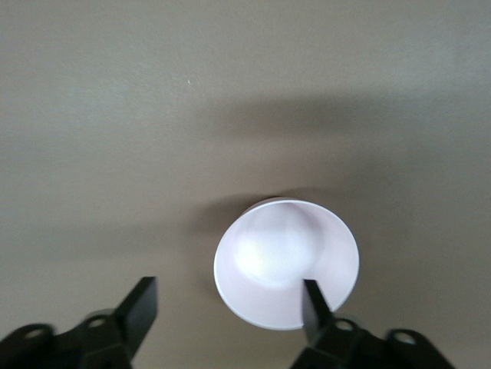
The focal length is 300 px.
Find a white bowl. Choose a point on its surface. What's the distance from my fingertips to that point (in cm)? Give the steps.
Where the fingertips would meet: pixel (229, 300), depth ≈ 16.4 cm
White bowl: pixel (287, 241), depth ≈ 28.0 cm
Ahead = object depth − fingertip depth = 28.0 − 16.4 = 11.6 cm
Right of the fingertips ≈ 4.7 cm
Down from the fingertips ≈ -1.2 cm
Straight-line distance = √(ahead² + right² + down²) = √(11.6² + 4.7² + (-1.2)²) = 12.6 cm
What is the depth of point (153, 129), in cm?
25.4
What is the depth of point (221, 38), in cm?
23.9
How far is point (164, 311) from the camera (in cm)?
29.8
